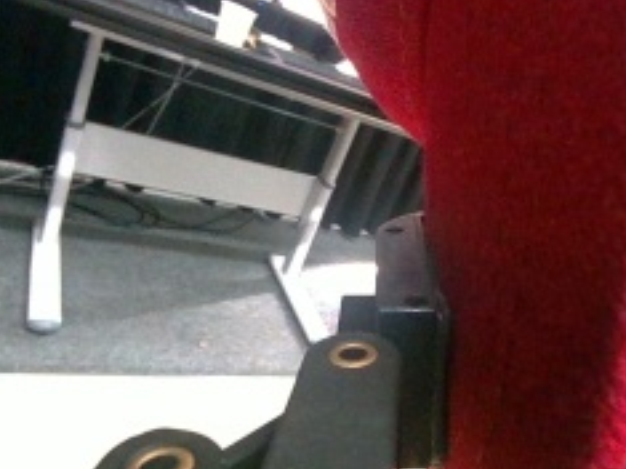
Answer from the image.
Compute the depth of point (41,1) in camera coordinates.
888 mm

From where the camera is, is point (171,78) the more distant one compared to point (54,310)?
Yep

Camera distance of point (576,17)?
50 mm

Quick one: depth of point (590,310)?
53 mm

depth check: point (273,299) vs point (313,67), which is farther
Point (273,299)

